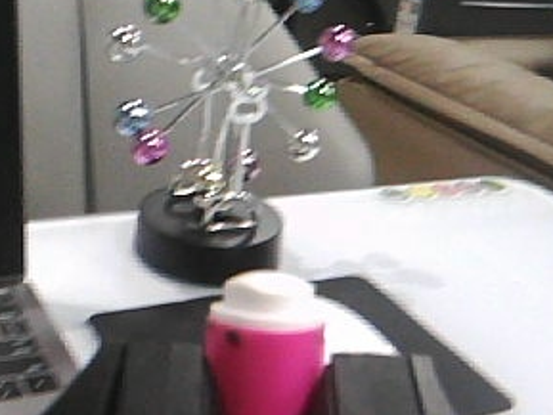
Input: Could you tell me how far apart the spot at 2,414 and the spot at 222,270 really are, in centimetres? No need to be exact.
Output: Best guess: 20 cm.
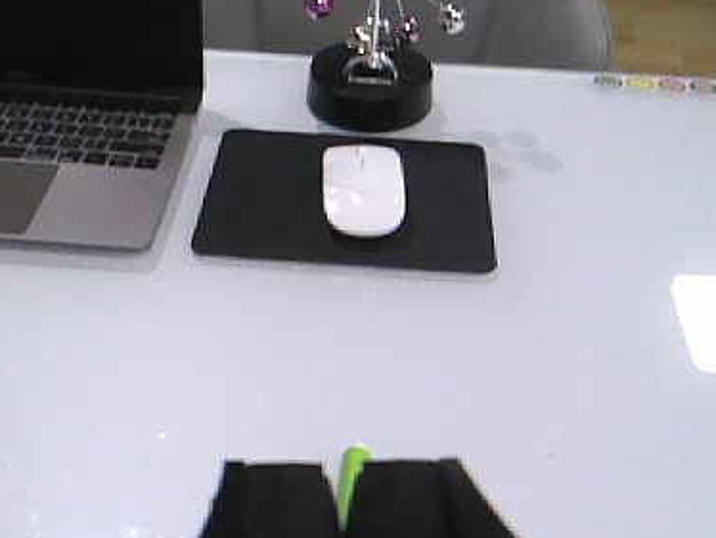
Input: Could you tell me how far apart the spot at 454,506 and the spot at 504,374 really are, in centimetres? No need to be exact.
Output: Best guess: 47 cm.
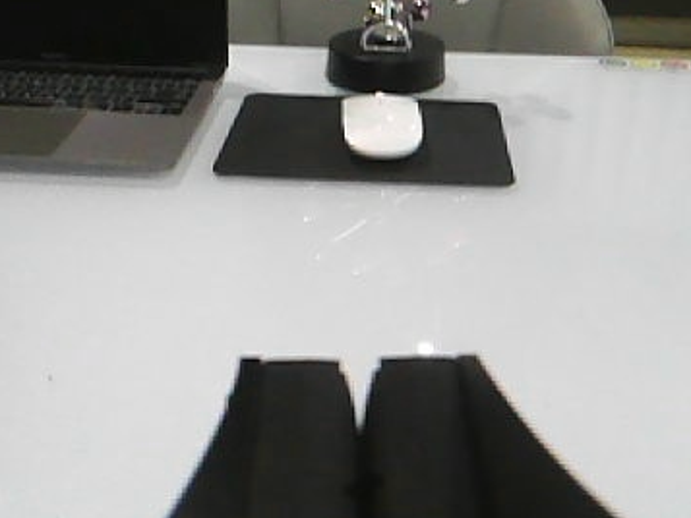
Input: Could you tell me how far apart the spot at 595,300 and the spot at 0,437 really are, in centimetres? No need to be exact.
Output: Best guess: 30 cm.
